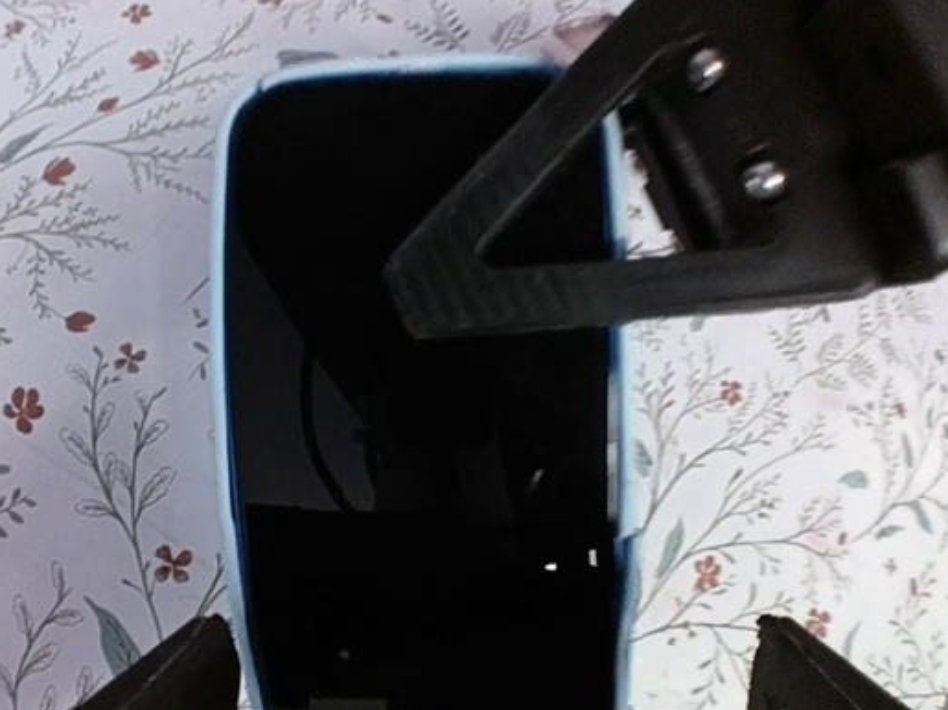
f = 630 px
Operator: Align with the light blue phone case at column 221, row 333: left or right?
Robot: left
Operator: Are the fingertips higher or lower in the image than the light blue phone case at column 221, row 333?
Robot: lower
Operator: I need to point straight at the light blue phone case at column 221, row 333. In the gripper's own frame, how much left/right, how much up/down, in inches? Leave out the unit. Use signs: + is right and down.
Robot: [-1.9, -1.7]
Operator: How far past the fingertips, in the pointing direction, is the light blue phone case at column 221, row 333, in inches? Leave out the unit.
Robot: 1.2
